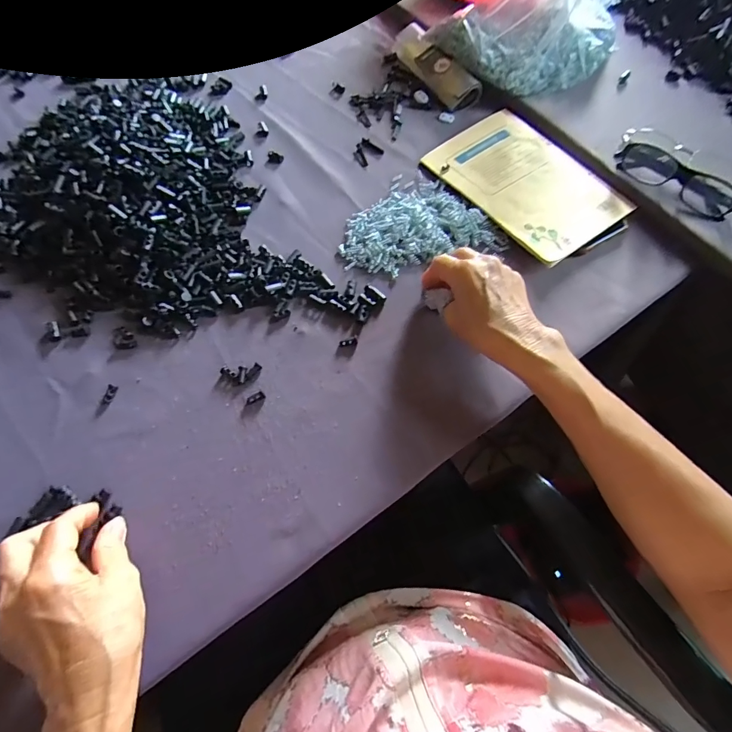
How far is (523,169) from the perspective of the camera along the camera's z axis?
477 mm

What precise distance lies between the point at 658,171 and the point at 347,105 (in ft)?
1.269

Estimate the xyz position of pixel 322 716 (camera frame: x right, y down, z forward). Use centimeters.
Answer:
(-3.0, 23.6, 27.5)

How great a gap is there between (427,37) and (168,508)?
25.91 inches

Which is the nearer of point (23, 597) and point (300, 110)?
point (23, 597)

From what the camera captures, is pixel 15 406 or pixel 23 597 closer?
pixel 23 597

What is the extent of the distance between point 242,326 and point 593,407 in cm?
30.5

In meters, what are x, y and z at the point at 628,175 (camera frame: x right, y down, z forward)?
(0.301, -0.218, 0.468)

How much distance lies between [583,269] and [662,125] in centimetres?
27.2

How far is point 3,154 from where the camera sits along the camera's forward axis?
485 millimetres

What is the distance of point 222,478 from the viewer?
0.331 m

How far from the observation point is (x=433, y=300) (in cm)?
38.9

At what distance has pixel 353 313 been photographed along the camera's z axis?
0.394m

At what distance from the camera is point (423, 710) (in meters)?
0.257

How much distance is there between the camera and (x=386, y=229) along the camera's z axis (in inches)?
17.06

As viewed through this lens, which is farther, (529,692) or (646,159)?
(646,159)

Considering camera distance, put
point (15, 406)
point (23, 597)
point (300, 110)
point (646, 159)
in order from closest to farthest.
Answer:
point (23, 597), point (15, 406), point (646, 159), point (300, 110)

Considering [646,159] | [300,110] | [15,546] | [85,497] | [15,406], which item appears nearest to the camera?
[15,546]

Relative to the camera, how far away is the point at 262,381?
36.5cm

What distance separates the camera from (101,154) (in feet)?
1.381

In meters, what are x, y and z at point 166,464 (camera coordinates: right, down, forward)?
(-0.162, 0.080, 0.332)

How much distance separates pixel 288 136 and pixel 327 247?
0.189m

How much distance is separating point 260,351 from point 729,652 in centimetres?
39.5
